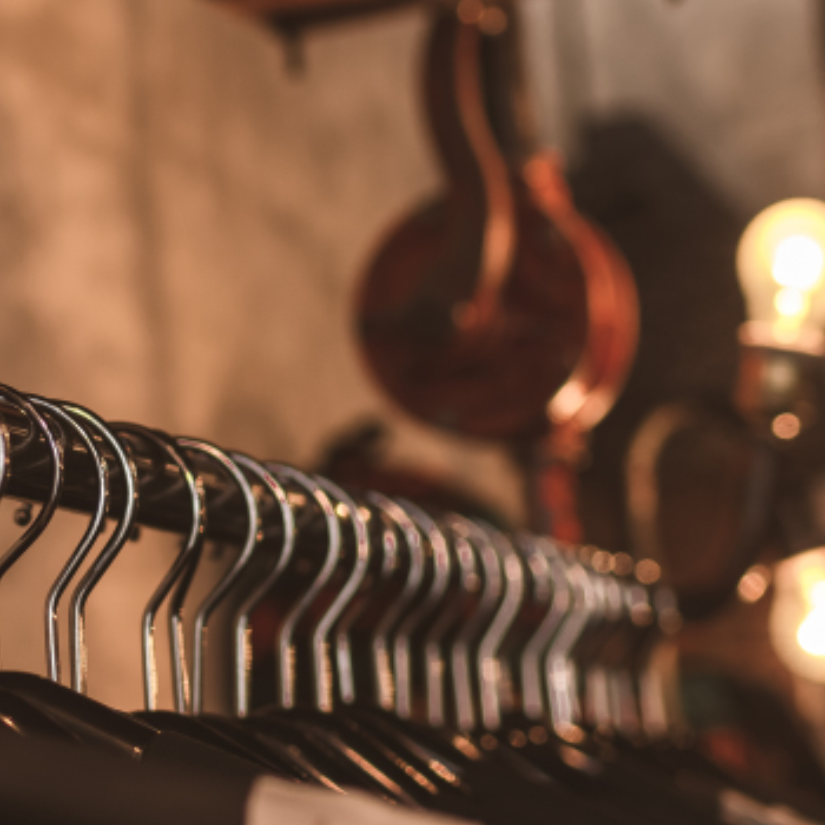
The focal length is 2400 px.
Find the distance between the glowing light bulb @ (797, 274) and the camera.
=> Roughly 5.0 feet.
